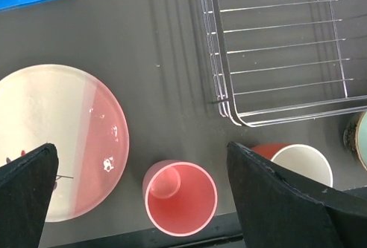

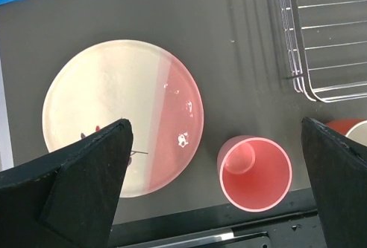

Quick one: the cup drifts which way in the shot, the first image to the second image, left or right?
Right
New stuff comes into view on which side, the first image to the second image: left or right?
Left
